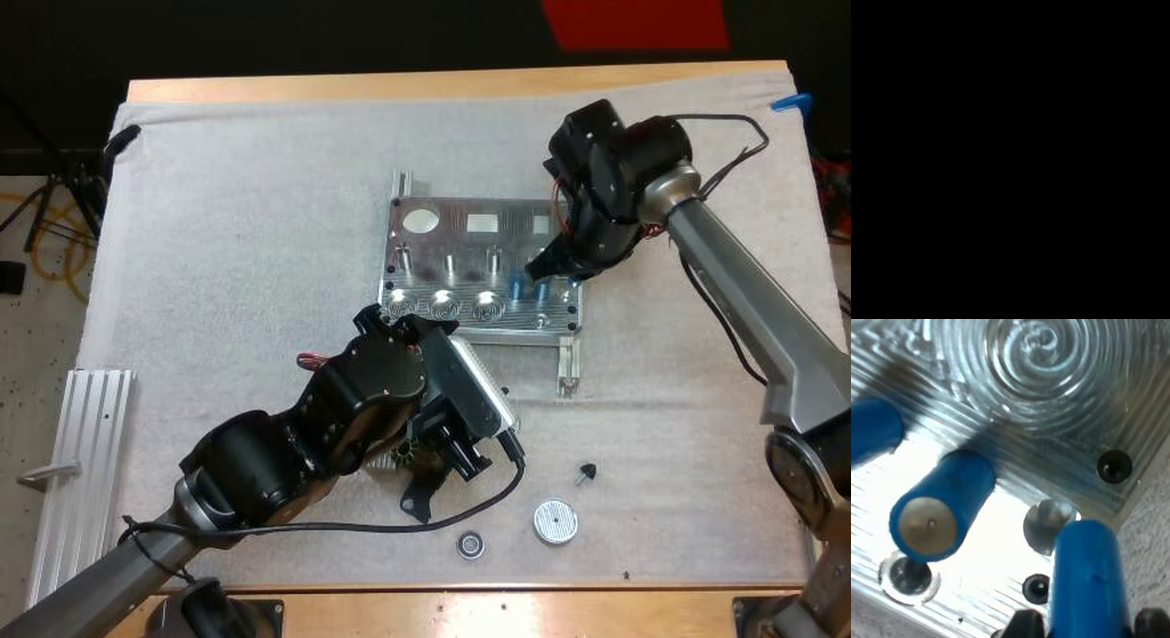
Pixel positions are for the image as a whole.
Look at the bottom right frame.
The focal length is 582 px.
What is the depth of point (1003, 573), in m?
0.184
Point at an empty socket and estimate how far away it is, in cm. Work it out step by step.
Pixel: (1048, 521)
Edge pixels: (1031, 546), (1059, 500)
Size in pixels = sqrt((1059 - 1031)^2 + (546 - 500)^2) = 54 px
Real size: about 1.7 cm
Distance = focal length * real size / size in pixels = 582 * 1.7 / 54 = 18.3 cm
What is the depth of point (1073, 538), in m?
0.138
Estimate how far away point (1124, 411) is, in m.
0.172
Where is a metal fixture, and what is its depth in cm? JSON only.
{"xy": [1042, 333], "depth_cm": 16.7}
